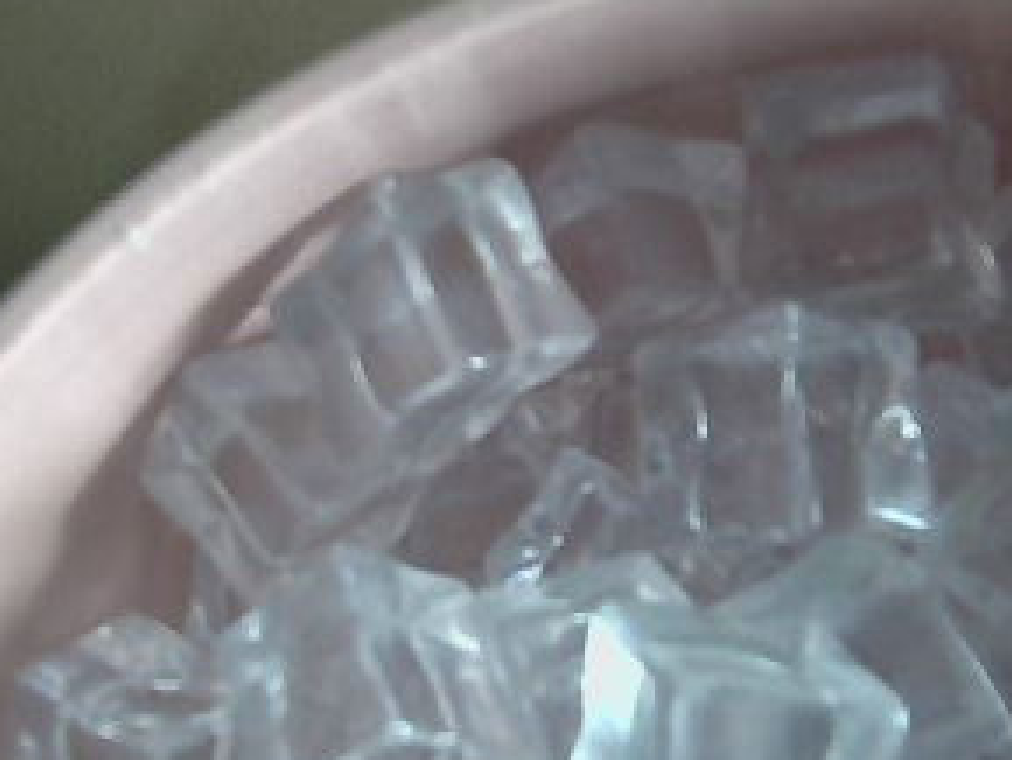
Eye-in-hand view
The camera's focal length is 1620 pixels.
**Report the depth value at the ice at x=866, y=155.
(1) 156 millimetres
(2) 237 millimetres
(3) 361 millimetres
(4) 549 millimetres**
1

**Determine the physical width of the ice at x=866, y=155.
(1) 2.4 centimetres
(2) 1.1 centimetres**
1

